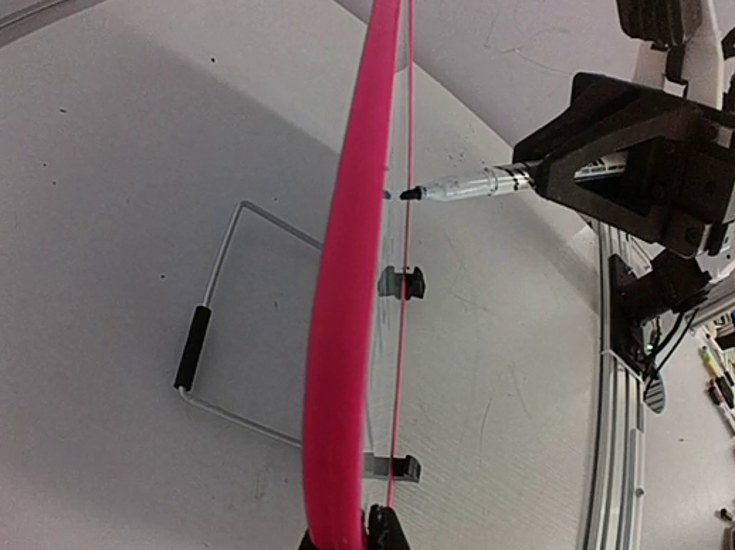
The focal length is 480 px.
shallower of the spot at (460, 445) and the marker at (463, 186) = marker at (463, 186)
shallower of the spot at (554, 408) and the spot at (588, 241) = spot at (554, 408)
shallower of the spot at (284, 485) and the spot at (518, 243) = spot at (284, 485)
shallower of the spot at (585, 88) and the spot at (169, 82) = spot at (585, 88)
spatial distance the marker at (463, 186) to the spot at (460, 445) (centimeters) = 27
